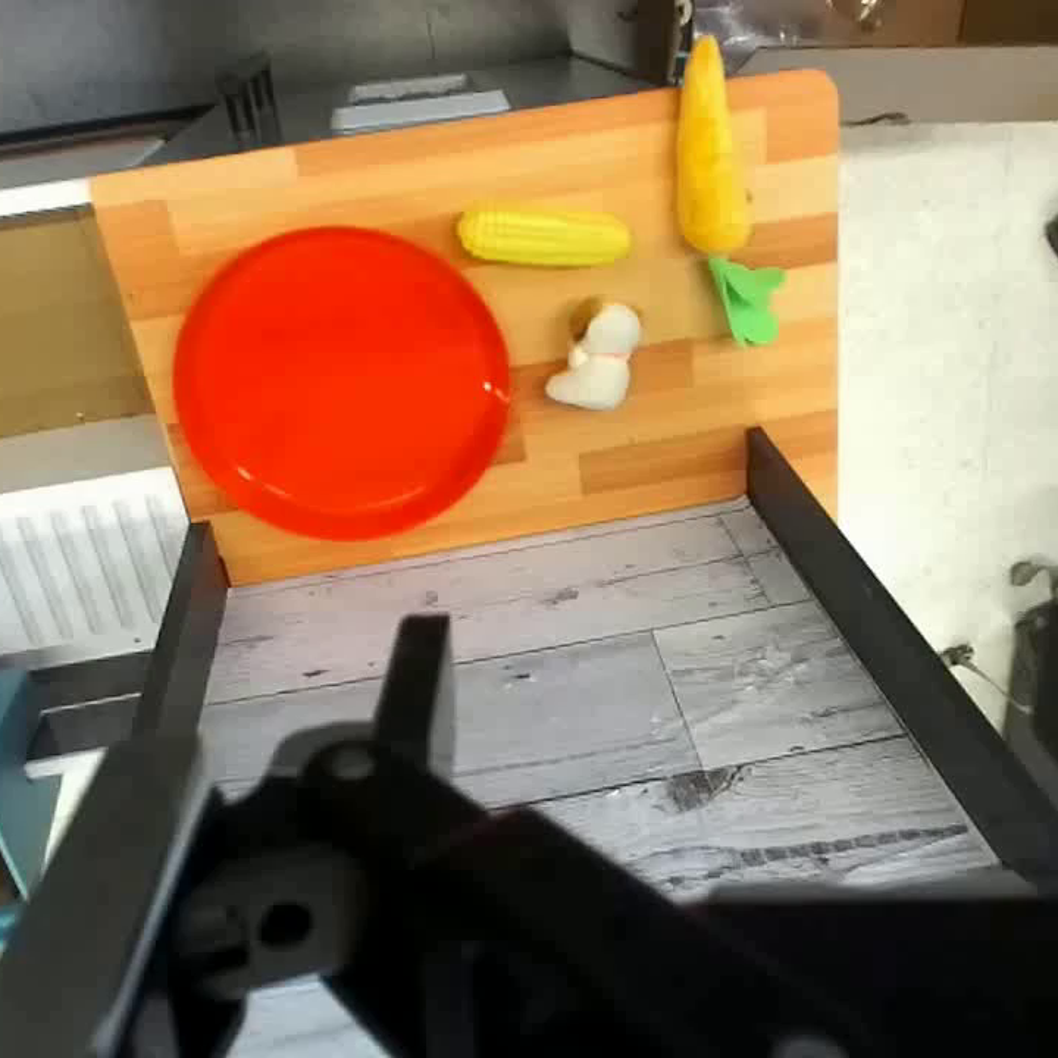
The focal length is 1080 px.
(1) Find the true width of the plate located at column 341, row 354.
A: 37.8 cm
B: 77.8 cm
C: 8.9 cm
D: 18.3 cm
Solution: D
